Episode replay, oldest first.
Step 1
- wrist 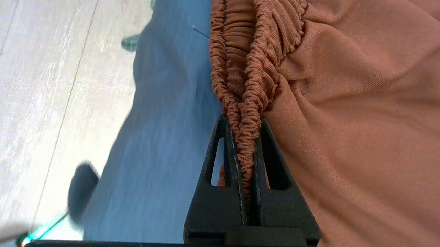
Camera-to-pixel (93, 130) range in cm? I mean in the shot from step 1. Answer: 70.1 centimetres
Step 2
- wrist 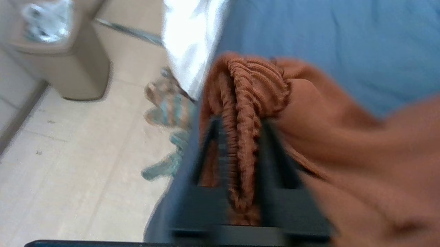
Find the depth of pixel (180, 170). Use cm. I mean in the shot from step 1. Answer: 16.3 centimetres
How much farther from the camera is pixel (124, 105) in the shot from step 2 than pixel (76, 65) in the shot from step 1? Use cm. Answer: 23.8 centimetres
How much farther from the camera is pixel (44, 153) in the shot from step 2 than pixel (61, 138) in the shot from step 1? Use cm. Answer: 13.4 centimetres
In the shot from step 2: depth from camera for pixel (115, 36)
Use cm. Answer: 108.7 centimetres
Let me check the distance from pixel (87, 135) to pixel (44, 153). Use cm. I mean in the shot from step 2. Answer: 15.3 centimetres
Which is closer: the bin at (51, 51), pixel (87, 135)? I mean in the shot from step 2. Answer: The bin at (51, 51)
